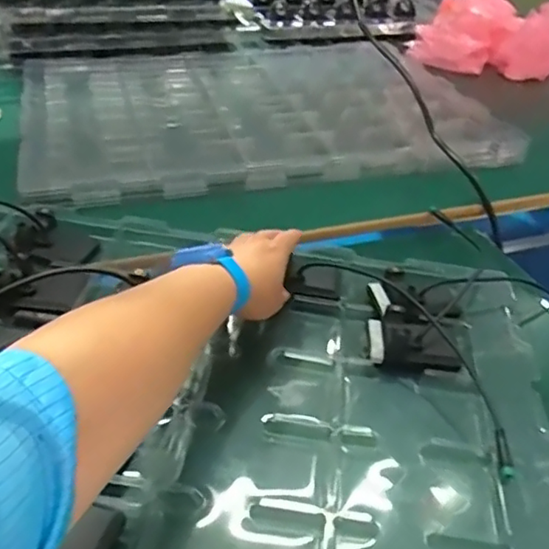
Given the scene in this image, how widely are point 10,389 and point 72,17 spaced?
2.894 feet

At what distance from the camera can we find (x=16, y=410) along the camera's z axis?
0.760 feet

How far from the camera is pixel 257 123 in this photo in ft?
2.669

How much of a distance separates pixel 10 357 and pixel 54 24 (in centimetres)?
86.1

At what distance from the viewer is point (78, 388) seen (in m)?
0.271

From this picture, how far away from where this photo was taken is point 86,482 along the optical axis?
277 mm

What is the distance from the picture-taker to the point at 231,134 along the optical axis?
784 mm

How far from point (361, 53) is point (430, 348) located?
27.64 inches

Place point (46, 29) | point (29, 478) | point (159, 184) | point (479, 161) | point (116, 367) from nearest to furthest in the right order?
point (29, 478)
point (116, 367)
point (159, 184)
point (479, 161)
point (46, 29)

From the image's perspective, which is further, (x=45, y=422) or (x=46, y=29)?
(x=46, y=29)

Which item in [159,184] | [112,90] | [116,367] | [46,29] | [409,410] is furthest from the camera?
[46,29]

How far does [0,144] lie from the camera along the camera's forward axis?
2.722ft

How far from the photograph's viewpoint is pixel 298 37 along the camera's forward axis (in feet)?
3.537

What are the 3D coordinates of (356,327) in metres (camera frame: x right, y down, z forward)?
(0.074, 0.048, 0.531)

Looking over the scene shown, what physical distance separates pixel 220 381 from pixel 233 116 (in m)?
0.460

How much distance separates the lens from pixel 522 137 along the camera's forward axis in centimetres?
117.6

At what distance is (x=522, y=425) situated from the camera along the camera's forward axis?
443mm

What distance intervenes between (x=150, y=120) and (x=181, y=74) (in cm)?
17.8

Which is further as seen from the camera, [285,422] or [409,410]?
[409,410]

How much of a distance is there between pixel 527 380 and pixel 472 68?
751 millimetres

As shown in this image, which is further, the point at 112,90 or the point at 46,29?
the point at 46,29

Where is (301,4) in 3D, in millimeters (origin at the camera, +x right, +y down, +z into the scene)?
(52, -525, 1138)

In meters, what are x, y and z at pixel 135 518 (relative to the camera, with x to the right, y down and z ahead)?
(-0.091, 0.159, 0.382)
